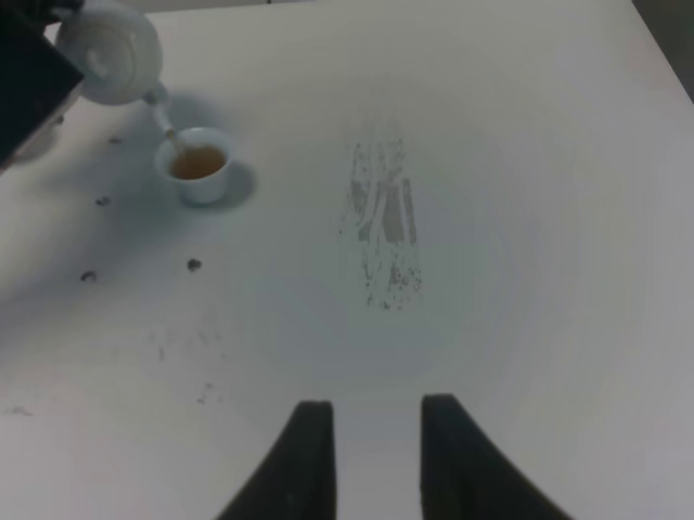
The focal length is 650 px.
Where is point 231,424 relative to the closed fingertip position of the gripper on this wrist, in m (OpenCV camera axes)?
(-0.071, 0.064, 0.267)

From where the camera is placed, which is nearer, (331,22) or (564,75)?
(564,75)

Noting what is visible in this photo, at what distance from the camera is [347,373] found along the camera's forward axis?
1.327 feet

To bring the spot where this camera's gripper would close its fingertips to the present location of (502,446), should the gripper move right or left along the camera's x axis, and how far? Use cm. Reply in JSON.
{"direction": "right", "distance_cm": 8.4}

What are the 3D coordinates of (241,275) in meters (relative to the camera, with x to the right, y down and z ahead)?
(-0.073, 0.008, 0.458)

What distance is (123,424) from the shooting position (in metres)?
0.107

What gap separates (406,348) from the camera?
414 mm

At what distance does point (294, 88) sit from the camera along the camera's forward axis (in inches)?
23.40

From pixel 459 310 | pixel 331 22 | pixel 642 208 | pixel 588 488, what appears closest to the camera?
pixel 588 488

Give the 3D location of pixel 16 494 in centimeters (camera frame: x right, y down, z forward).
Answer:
(-4.3, 3.0, 8.7)

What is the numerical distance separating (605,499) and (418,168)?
275mm

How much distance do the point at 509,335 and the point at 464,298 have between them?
39 mm

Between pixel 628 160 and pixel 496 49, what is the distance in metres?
0.178

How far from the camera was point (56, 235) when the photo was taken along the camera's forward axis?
493mm

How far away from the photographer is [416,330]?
42.2 centimetres

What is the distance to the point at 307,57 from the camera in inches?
24.54

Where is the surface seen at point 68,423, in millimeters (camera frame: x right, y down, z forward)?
(-164, 95, 393)

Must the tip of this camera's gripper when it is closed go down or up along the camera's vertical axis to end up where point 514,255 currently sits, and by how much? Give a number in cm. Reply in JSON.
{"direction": "up", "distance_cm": 3.7}

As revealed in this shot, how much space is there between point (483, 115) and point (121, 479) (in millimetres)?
501

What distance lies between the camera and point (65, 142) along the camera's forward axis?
1.844 ft

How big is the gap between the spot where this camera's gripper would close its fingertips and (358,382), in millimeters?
283

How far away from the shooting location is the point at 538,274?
44.6cm

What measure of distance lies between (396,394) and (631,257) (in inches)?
7.64

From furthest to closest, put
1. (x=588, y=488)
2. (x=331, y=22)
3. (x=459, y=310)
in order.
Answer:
(x=331, y=22), (x=459, y=310), (x=588, y=488)

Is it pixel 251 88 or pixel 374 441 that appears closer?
pixel 374 441

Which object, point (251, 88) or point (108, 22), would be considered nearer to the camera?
point (108, 22)

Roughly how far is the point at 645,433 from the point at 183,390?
33.7cm
